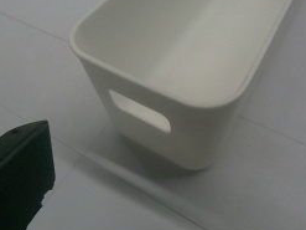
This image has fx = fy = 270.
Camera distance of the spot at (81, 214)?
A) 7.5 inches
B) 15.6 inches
A)
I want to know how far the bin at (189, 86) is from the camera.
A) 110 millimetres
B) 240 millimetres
B)
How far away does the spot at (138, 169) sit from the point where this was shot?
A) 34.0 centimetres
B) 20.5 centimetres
B)
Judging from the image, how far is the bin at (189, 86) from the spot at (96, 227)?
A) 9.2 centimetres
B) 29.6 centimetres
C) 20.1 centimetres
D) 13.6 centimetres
D)
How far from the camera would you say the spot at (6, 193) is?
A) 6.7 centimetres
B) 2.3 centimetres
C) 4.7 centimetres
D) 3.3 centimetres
A)
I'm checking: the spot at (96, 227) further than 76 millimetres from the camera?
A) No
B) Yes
B)
